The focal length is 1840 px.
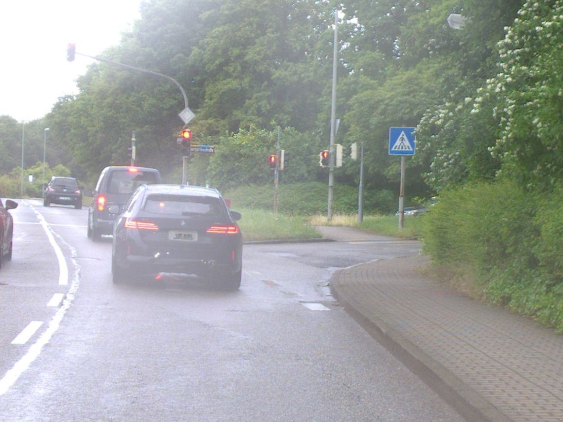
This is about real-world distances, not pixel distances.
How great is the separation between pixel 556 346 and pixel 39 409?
598 cm

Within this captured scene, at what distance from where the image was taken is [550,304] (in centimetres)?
1995

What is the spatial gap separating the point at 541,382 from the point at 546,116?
8.66 meters

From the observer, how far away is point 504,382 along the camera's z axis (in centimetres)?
1347

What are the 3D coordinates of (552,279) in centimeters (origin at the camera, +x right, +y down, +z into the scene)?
(313, 79, 2120)

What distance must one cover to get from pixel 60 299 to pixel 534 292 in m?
6.17

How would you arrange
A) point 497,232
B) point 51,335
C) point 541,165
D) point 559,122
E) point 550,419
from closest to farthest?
1. point 550,419
2. point 51,335
3. point 559,122
4. point 541,165
5. point 497,232

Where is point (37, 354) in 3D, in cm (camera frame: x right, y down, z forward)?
(-215, 126, 1632)

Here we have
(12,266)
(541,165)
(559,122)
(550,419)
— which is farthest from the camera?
(12,266)

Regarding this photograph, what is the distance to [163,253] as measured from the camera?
86.3ft

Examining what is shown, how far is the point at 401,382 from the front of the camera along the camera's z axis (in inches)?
576

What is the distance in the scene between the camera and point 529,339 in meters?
17.4

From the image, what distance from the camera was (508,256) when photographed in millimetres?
24415

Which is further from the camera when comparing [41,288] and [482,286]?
[41,288]

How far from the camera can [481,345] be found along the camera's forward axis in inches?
658

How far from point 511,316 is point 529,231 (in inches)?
61.5

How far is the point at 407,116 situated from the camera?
57.6m

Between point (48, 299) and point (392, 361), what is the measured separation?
843 centimetres

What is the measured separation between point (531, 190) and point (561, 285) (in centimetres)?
486

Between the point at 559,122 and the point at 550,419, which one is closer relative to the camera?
the point at 550,419

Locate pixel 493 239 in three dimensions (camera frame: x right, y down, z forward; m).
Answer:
(2.90, 0.39, 25.18)

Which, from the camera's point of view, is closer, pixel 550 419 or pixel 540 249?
pixel 550 419

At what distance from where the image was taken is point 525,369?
14.5 m
